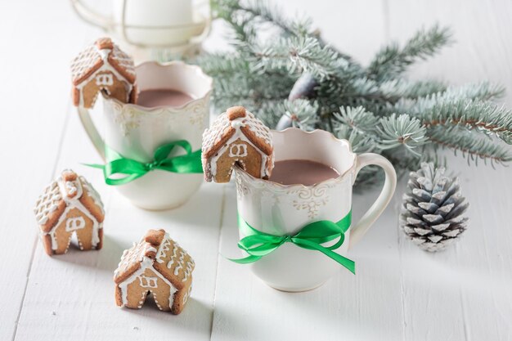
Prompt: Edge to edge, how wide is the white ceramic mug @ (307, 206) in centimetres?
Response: 11.2 centimetres

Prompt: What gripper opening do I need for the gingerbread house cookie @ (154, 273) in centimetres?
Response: 5.6 centimetres

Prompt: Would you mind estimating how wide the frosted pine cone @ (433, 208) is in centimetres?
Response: 4.9 centimetres

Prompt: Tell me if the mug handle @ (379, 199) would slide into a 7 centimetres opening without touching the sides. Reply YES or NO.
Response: YES

